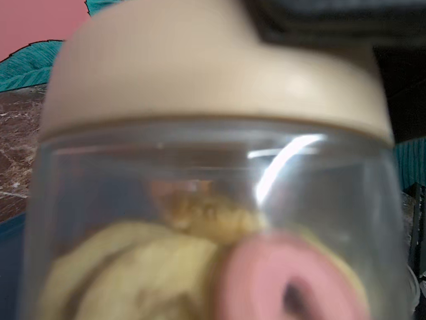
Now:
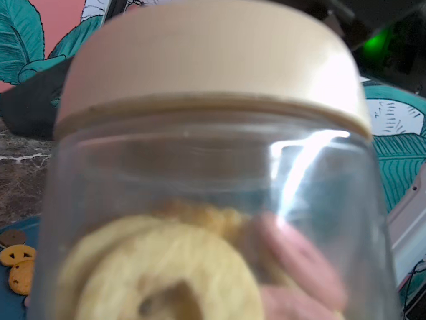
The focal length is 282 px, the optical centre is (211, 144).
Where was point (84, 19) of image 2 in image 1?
out of view
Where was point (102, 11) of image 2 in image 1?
out of view
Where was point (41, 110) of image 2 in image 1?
moved
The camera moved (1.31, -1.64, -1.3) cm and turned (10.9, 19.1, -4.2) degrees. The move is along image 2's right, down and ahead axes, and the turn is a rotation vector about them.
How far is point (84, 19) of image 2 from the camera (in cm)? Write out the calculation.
In image 1: out of view, so can't triangulate
Depth by eye ≈ 75.7 cm
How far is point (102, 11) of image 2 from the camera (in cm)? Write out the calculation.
In image 1: out of view, so can't triangulate
Depth by eye ≈ 80.0 cm
